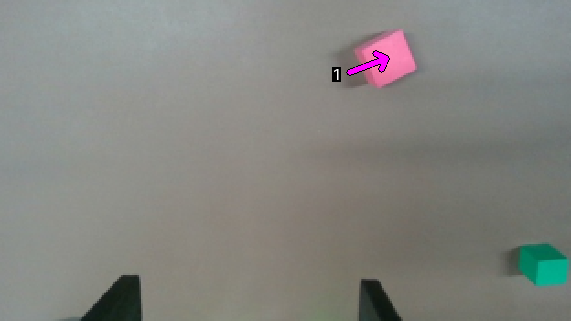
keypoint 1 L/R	right
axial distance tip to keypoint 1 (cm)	36.5
